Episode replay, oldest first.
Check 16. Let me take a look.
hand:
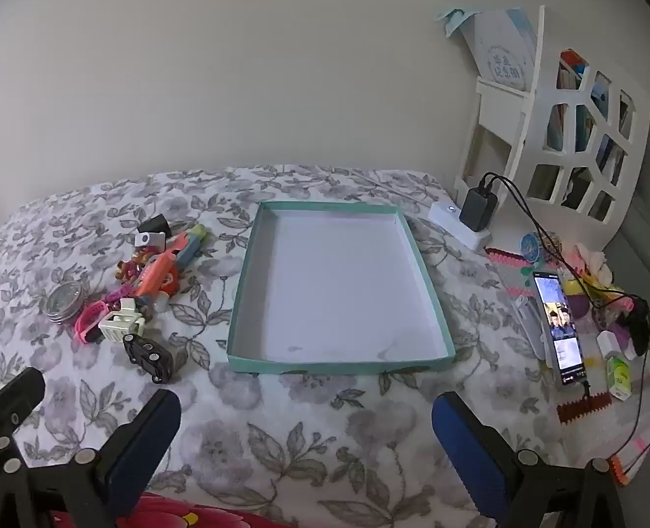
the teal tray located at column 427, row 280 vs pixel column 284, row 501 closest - Pixel column 284, row 501.
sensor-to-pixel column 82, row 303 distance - 31.7 cm.
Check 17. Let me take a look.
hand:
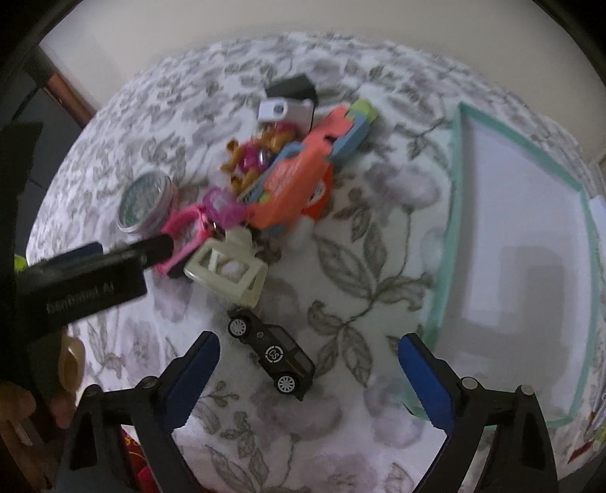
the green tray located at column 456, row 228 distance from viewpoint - 13.2 cm.
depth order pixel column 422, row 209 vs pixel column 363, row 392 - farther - Pixel column 422, row 209.
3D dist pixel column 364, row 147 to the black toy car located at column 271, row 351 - 18.8 cm.
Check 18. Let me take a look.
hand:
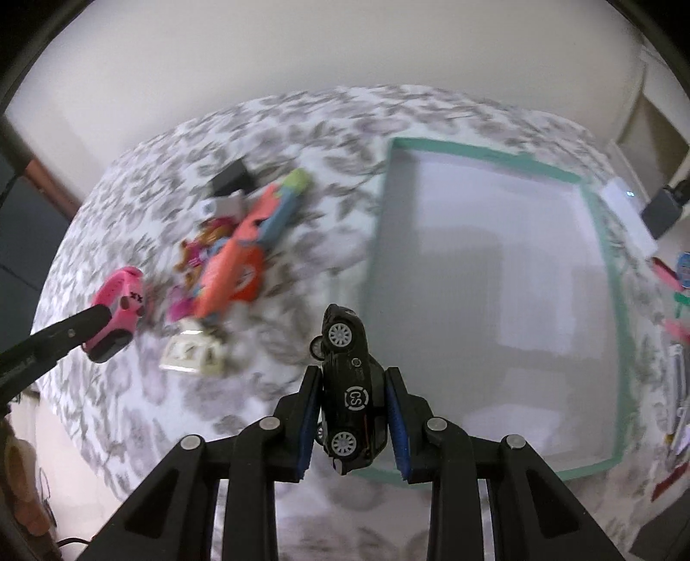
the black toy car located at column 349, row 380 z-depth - 10.2 cm.
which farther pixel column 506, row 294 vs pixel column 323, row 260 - Pixel column 323, row 260.
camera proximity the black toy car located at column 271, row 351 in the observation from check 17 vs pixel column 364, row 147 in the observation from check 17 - The black toy car located at column 271, row 351 in the observation from check 17.
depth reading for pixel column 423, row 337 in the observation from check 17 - 14.8 cm.
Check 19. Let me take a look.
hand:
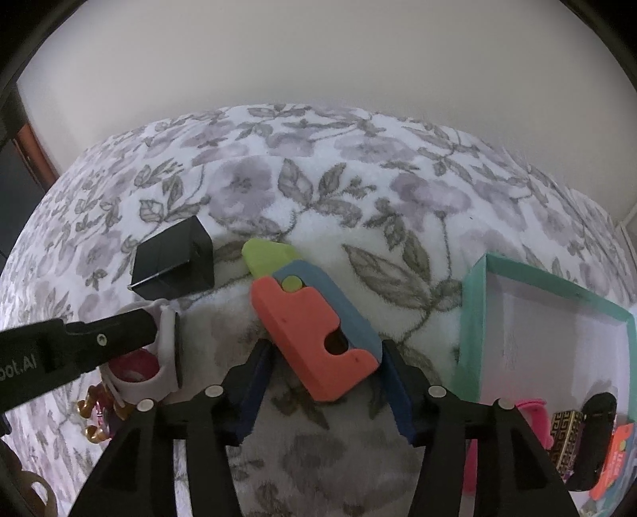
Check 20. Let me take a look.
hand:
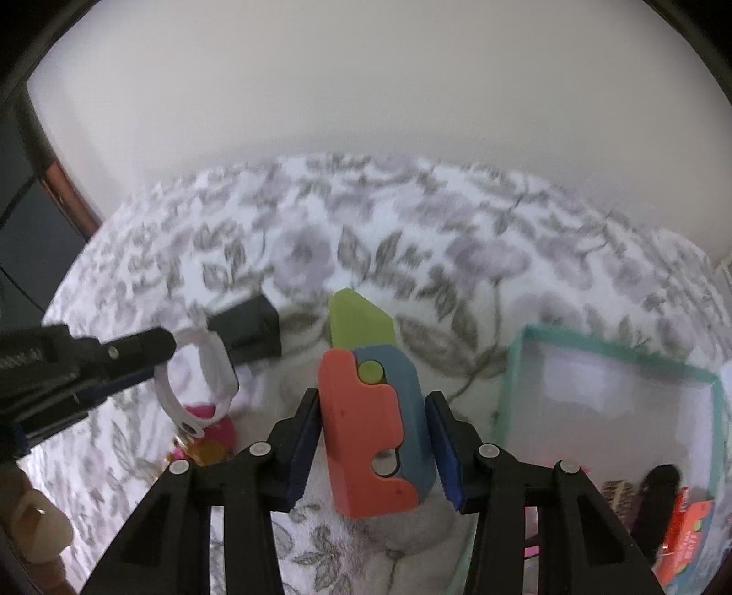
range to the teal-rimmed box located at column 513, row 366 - 14.1 cm.
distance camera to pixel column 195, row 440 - 13.5 cm.
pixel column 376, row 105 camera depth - 27.4 cm.
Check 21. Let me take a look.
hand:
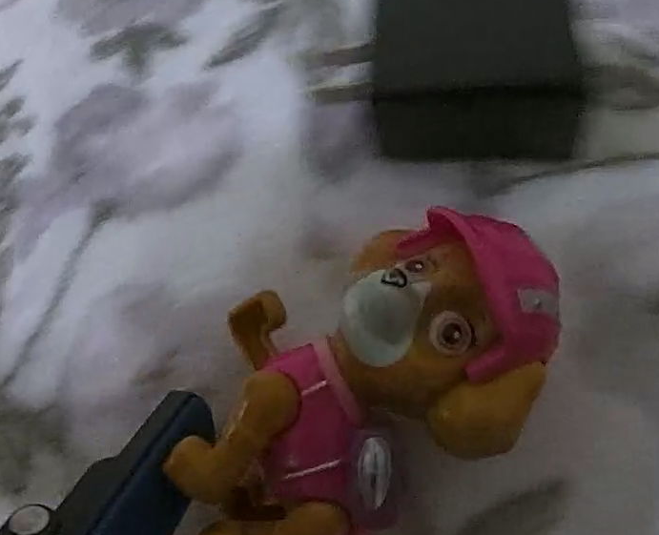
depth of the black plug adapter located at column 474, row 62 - 11.8 cm.
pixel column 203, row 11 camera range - 17.5 cm.
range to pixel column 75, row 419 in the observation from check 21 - 13.3 cm.
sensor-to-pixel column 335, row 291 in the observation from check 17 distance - 16.4 cm.
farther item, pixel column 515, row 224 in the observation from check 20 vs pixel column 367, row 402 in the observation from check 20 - Pixel column 515, row 224 in the observation from check 20.
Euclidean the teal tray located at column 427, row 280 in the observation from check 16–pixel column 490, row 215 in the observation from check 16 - 20.5 cm.
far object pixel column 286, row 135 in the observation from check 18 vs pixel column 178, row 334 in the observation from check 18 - Pixel column 286, row 135 in the observation from check 18.
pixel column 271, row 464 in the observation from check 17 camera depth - 13.4 cm.
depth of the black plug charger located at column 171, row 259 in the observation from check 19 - 12.2 cm.
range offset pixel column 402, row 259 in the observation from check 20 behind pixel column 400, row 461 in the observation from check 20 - 12.4 cm.
